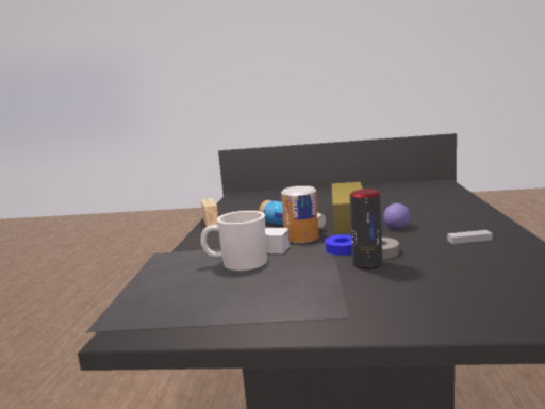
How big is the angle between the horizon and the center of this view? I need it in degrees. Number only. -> 13
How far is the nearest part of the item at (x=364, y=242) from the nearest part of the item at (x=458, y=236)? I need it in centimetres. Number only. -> 16.7
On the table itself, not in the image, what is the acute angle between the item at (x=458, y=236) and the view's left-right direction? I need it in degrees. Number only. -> 3
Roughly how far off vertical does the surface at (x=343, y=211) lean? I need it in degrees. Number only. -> 0
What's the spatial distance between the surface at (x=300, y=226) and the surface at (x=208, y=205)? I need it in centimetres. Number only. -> 29.6
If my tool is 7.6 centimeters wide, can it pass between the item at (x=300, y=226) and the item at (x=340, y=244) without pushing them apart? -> nope
